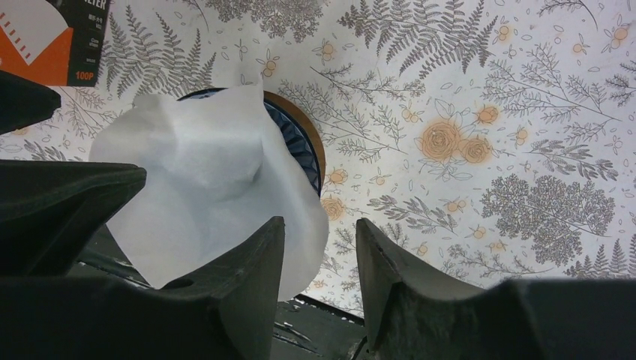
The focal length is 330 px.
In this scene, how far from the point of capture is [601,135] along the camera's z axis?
0.347 metres

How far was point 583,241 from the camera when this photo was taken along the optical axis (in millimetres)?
377

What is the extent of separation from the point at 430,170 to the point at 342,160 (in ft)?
0.324

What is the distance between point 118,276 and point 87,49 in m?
0.258

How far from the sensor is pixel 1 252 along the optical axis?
0.084 meters

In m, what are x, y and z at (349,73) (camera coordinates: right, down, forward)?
(0.029, -0.115, 0.335)

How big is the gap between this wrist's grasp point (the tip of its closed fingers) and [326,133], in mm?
215

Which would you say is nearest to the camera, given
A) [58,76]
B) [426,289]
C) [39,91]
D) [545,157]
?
[426,289]

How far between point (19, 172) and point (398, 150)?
0.319 m

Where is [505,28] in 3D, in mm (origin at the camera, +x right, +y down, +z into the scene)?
(185, -156, 323)

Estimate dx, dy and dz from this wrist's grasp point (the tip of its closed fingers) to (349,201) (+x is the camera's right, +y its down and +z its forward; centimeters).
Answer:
(3.3, 0.2, 22.0)

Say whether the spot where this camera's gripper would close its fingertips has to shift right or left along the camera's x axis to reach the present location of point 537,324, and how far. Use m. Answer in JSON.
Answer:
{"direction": "right", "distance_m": 0.022}

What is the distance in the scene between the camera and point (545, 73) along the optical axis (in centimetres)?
33.3

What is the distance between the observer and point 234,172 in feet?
0.494

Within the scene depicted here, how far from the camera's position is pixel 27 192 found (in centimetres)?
7.9

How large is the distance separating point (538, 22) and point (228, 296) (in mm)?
395

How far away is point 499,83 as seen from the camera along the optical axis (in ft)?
1.102

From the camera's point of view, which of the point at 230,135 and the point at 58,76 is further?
the point at 58,76

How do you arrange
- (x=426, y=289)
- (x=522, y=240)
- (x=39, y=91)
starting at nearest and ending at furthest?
(x=426, y=289) < (x=39, y=91) < (x=522, y=240)

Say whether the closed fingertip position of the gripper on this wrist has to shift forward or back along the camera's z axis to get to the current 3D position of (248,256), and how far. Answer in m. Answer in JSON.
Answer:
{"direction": "back", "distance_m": 0.055}

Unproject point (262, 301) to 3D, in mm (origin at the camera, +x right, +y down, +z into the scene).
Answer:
(-17, 35, 95)

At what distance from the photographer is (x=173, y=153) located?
14.3 cm

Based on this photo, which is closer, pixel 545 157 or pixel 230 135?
pixel 230 135

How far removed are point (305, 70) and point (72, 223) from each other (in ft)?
0.891

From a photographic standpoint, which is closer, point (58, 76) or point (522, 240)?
point (58, 76)

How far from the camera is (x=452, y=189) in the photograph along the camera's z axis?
36.4 centimetres

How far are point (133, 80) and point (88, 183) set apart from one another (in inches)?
11.44
